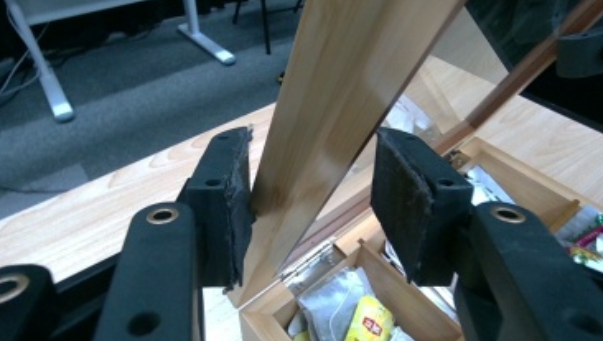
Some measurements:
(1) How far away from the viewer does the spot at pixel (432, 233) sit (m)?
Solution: Approx. 0.082 m.
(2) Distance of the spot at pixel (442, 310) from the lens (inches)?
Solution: Approx. 7.3 in.
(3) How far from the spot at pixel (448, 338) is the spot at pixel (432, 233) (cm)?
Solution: Approx. 13.1 cm.
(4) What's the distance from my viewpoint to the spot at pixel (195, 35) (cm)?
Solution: Approx. 187.1 cm.
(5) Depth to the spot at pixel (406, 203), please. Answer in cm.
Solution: Approx. 9.0 cm.
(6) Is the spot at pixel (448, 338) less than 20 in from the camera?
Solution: Yes.
